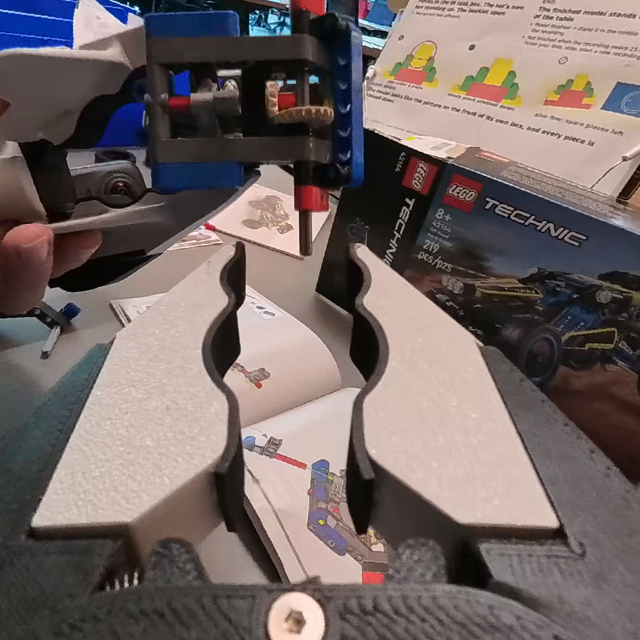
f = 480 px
Between the spot at pixel [606, 39] and the spot at pixel [286, 138], which is further from where the shot was taken? The spot at pixel [606, 39]
Quick one: the spot at pixel [14, 59] nearer the lens than the spot at pixel [562, 245]? Answer yes or no. Yes
depth from camera for the spot at pixel [158, 291]
Give it in cm. Approximately 35.1cm
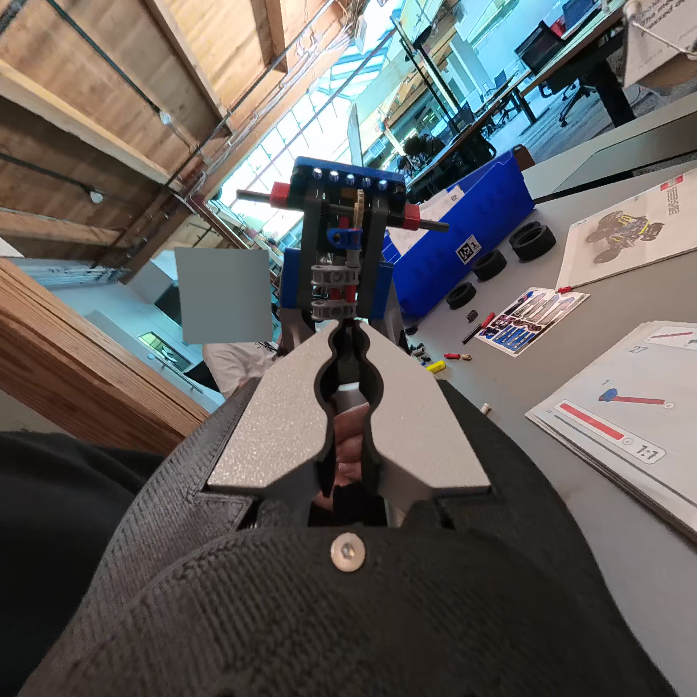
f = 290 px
Between the spot at pixel [276, 115] and the spot at pixel [349, 377], which is further from where the shot was taken? The spot at pixel [276, 115]
Quick one: the spot at pixel [384, 429] nearer the lens than the spot at pixel [79, 118]? Answer yes or no. Yes
depth from camera for the spot at pixel [535, 115]
Give it in cm. Approximately 466.2cm
